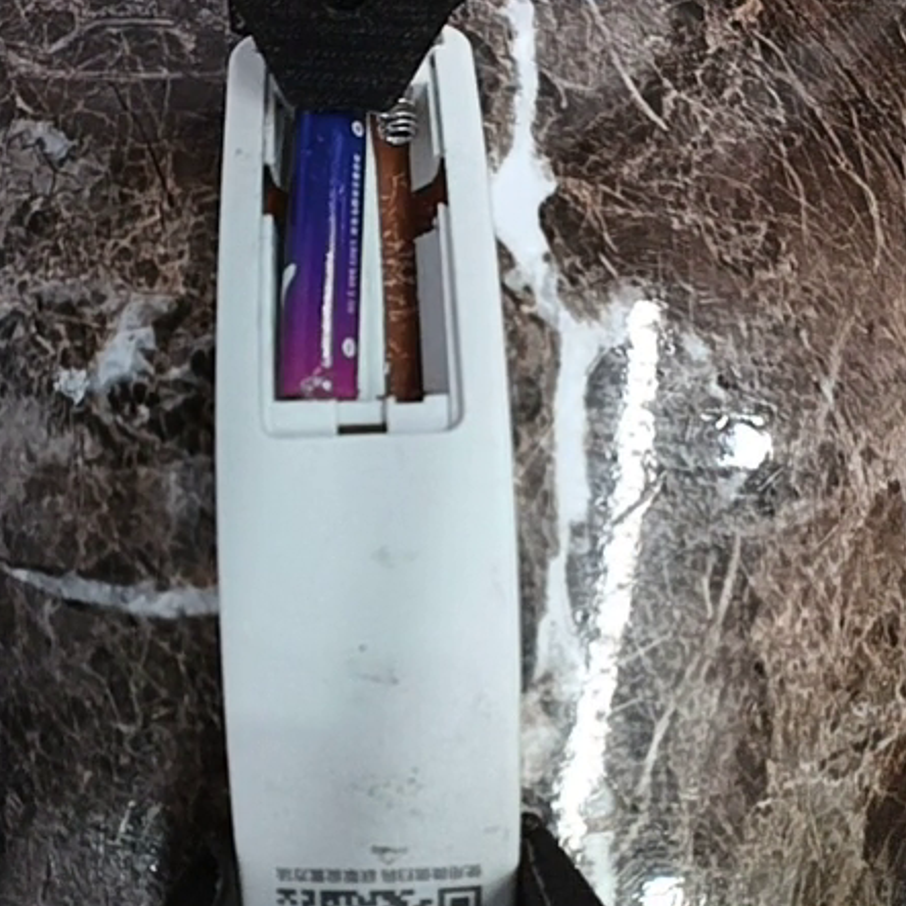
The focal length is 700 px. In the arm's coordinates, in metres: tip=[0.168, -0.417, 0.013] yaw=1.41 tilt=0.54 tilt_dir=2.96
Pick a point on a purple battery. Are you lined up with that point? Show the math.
Purple battery: pixel (326, 213)
Going straight down, the gripper lands at: (382, 849)
Offset right in the image ≈ -0.006 m
Offset up in the image ≈ 0.086 m
Image right, in the arm's axes = (cos(yaw), sin(yaw)) = (cos(1.41), sin(1.41)) = (0.160, 0.987)
Image up, in the arm's axes = (-sin(yaw), cos(yaw)) = (-0.987, 0.160)
Move = offset right * image right + offset up * image up = -0.006 * (0.160, 0.987) + 0.086 * (-0.987, 0.160) = (-0.086, 0.008) m
Goal = tip + move = (0.168, -0.417) + (-0.086, 0.008) = (0.082, -0.409) m
Distance to move = sqrt((-0.086)^2 + 0.008^2) = 0.086 m
Lined up (within 0.02 m)? 0.086 >= 0.02, so no
